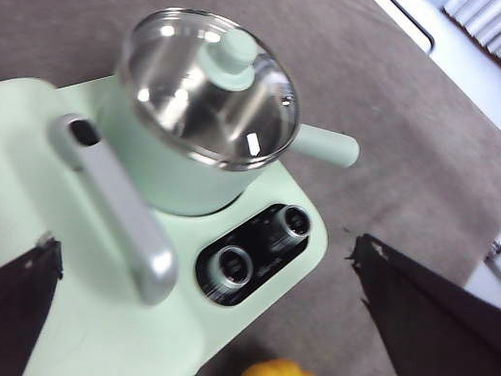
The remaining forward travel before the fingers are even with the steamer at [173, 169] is 19 cm.
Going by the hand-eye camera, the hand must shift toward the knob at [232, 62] up.
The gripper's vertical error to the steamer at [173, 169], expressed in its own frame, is 6 cm down.
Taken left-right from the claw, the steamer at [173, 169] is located 3 cm left.
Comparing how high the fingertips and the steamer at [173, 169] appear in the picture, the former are lower.
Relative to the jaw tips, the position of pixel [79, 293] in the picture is lower.
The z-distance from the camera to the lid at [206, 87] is 33 cm.
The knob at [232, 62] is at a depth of 33 cm.
